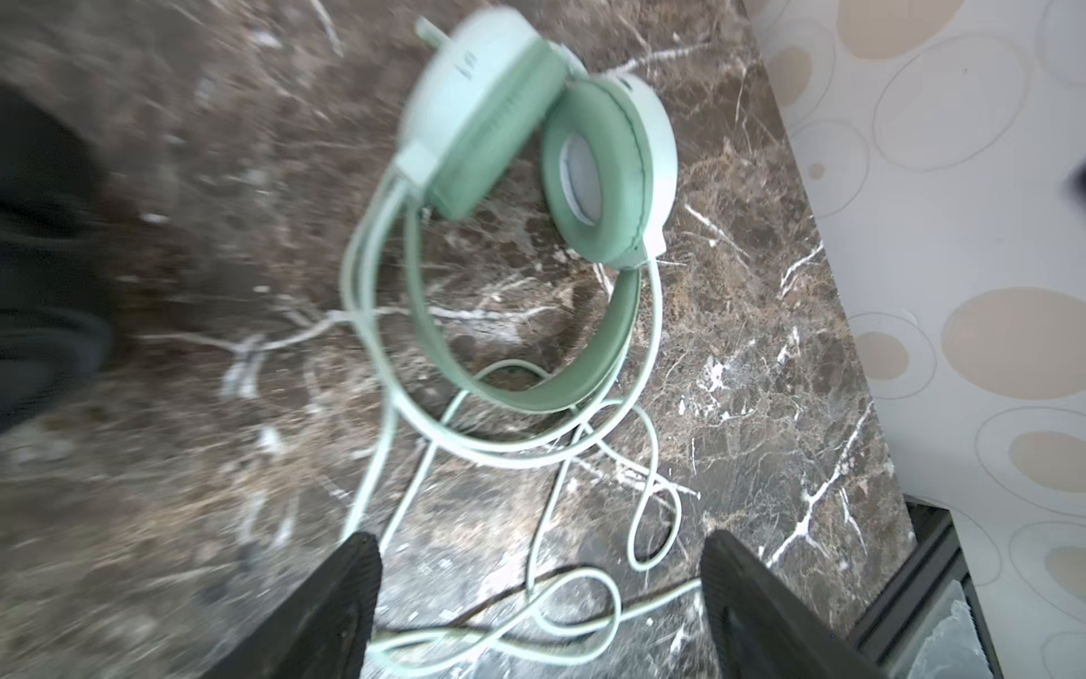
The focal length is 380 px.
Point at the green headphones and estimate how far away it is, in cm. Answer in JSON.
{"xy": [503, 83], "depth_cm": 17.0}
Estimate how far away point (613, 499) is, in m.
0.276
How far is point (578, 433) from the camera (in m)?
0.268
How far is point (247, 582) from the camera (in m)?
0.190
